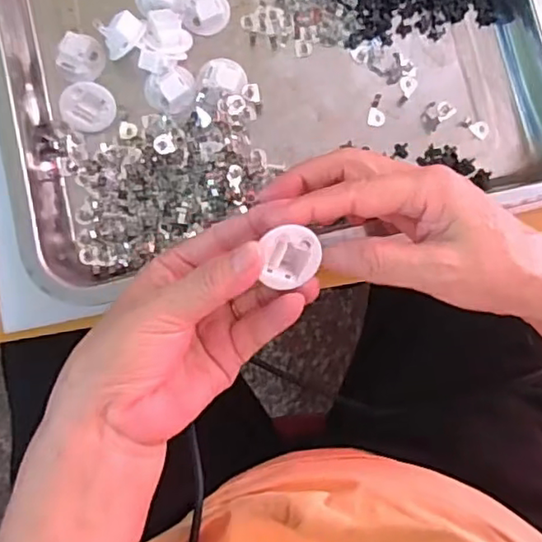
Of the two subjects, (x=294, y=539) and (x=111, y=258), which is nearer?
(x=294, y=539)

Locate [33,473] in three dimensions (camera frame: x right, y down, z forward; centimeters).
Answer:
(-11.3, 9.5, 29.9)

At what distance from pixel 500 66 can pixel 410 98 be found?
0.238 ft

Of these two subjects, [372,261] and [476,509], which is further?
[476,509]

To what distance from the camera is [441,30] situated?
41.0 centimetres

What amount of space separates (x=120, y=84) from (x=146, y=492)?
266mm

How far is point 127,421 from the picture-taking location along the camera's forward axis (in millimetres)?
302

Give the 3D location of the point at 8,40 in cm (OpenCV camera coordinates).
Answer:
(-17.7, -15.5, 38.9)

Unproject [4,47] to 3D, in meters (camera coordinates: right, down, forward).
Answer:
(-0.178, -0.150, 0.388)

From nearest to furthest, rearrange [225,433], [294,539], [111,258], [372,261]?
[372,261], [294,539], [111,258], [225,433]

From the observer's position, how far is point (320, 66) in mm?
410

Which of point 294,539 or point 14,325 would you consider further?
point 14,325

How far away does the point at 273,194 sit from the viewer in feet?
1.07

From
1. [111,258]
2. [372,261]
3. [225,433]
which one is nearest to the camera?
[372,261]

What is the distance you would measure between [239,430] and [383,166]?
325mm

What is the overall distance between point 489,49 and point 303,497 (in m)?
0.34

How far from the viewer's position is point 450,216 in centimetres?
28.5

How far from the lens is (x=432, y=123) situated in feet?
1.34

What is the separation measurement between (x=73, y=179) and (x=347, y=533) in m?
0.29

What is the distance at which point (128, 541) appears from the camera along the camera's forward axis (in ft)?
1.04

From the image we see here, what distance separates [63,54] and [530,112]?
0.33 metres

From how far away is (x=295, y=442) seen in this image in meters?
0.56

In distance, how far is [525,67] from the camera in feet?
1.31
